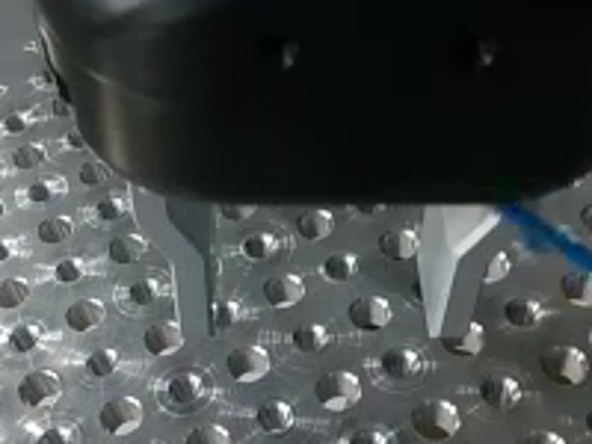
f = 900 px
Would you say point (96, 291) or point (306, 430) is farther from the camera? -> point (96, 291)
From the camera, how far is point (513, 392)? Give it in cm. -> 17.9 cm
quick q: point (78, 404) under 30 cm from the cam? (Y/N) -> Y
